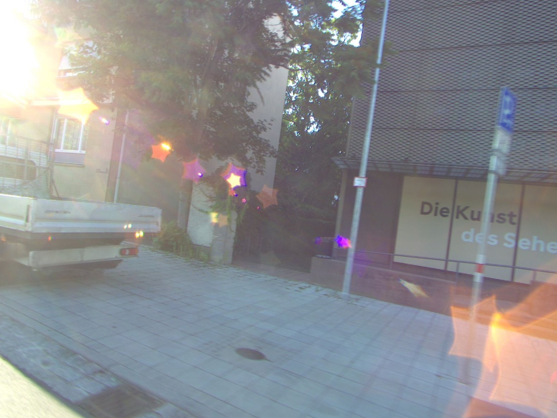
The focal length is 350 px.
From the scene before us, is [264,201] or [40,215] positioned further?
[264,201]

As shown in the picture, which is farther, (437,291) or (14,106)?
(14,106)

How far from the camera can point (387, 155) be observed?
1009 centimetres

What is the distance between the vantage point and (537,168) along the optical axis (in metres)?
8.69

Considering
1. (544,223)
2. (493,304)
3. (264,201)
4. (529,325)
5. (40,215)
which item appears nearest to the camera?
(40,215)

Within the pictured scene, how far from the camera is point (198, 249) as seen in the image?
10171 mm

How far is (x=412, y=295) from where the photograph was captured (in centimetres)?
733

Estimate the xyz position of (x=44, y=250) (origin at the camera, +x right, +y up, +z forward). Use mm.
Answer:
(-3491, -591, 5093)

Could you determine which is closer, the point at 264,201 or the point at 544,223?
the point at 544,223

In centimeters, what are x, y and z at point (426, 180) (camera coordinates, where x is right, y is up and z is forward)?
(436, 81, 1032)

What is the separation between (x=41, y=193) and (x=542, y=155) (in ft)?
37.9

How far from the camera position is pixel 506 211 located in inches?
376

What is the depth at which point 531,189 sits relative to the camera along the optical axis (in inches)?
368

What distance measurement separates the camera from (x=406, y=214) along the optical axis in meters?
10.5

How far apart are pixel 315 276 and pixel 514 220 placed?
5.72 m

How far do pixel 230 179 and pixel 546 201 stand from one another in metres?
8.39

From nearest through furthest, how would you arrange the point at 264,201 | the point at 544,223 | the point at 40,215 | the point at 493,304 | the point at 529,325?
the point at 40,215 < the point at 529,325 < the point at 493,304 < the point at 544,223 < the point at 264,201

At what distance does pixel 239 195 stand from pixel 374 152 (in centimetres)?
425

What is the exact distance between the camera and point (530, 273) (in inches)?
362

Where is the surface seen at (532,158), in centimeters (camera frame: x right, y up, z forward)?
(628, 120, 873)

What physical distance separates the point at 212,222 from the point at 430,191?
21.2 ft

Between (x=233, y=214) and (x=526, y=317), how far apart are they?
7.14 meters

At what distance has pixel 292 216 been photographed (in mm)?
16845
